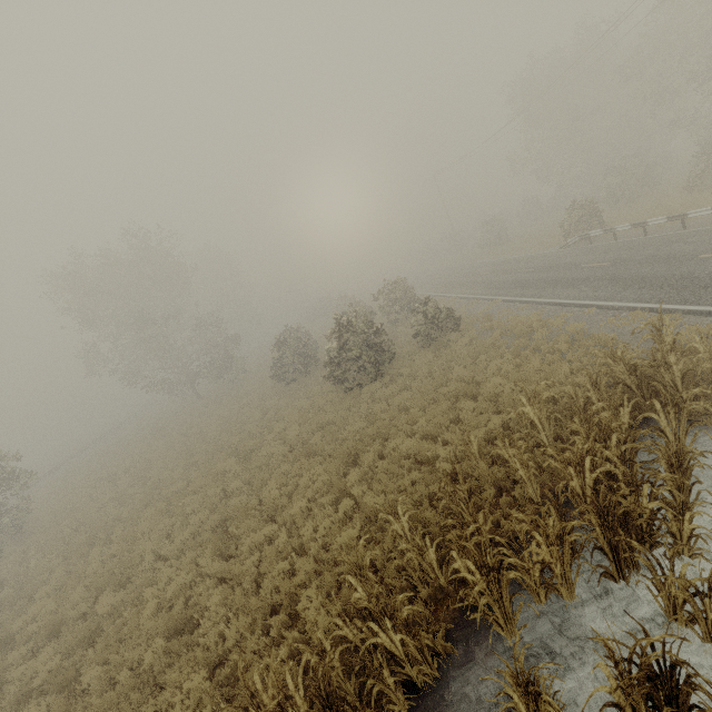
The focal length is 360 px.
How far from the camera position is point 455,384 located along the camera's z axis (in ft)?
42.2

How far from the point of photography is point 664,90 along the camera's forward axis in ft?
86.9

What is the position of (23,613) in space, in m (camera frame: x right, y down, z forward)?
(-11.93, 9.25, 12.79)

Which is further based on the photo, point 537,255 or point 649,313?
point 537,255

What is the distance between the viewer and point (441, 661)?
194 inches

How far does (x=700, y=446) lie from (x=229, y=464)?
15.6 metres

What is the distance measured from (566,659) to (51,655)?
12.3 meters

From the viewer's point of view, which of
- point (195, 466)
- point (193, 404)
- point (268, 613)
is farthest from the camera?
point (193, 404)

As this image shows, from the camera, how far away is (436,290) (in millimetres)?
32938

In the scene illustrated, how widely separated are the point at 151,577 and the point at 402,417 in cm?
900

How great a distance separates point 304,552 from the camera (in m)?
9.01

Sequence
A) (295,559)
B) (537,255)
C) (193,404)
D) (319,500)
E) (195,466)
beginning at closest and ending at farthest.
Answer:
(295,559) < (319,500) < (195,466) < (537,255) < (193,404)

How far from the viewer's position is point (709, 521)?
5684 millimetres

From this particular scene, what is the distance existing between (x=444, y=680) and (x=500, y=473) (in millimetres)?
3859

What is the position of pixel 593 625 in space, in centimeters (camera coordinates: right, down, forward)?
(341, 387, 511)

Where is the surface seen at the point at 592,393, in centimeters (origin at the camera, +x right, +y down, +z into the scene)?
(520, 82, 783)

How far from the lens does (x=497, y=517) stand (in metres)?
6.98

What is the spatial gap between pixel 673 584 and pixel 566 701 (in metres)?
2.07

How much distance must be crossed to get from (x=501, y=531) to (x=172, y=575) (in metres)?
9.48

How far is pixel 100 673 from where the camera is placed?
26.3 feet

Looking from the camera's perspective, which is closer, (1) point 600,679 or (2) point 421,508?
(1) point 600,679

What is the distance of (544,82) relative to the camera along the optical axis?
3434 centimetres

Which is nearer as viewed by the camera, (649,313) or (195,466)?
(649,313)
